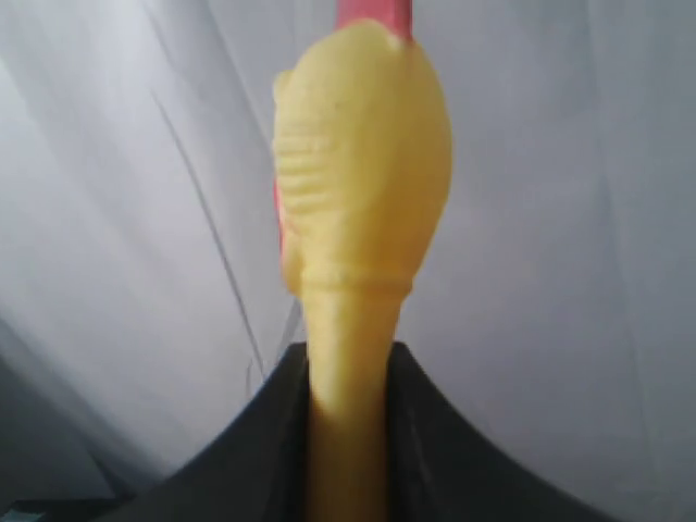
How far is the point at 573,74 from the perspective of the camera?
406mm

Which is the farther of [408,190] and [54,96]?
[54,96]

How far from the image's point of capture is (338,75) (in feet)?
0.32

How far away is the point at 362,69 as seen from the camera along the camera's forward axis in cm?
9.7

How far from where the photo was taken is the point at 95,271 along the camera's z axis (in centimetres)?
67.1

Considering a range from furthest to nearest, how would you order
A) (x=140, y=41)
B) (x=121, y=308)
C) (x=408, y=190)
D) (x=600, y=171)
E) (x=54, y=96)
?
(x=121, y=308) > (x=54, y=96) > (x=140, y=41) > (x=600, y=171) > (x=408, y=190)

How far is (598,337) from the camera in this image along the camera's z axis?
1.651 feet

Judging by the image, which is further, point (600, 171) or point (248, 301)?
point (248, 301)

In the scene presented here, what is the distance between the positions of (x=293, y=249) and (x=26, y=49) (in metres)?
0.58

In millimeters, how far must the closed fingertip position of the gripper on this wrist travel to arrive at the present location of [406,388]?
29

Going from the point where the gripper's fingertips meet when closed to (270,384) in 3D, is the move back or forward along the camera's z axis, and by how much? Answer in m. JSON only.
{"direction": "back", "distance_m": 0.024}

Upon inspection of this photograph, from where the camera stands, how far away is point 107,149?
0.57 meters

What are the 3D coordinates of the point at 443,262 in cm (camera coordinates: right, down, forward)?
(9.2, 2.3, 51.3)

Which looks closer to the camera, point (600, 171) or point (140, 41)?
point (600, 171)

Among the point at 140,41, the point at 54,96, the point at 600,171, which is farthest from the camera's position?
the point at 54,96

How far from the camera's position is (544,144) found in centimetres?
43.5

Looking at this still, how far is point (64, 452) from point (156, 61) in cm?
74.4

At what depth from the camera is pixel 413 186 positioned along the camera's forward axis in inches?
3.83

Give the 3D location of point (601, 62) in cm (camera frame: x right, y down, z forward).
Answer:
(18.7, -12.9, 39.7)

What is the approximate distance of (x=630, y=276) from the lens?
0.47 metres

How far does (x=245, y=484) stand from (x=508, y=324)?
490mm

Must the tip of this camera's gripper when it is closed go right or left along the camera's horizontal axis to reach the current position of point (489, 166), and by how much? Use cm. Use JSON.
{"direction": "right", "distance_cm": 12.2}

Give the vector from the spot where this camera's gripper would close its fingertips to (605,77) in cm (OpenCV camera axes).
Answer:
(19.2, -15.1, 28.1)

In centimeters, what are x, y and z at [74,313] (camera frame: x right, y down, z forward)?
(-36.4, 10.1, 72.3)

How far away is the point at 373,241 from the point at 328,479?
42 millimetres

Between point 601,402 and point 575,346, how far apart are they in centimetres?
7.3

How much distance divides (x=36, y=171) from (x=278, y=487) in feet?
2.18
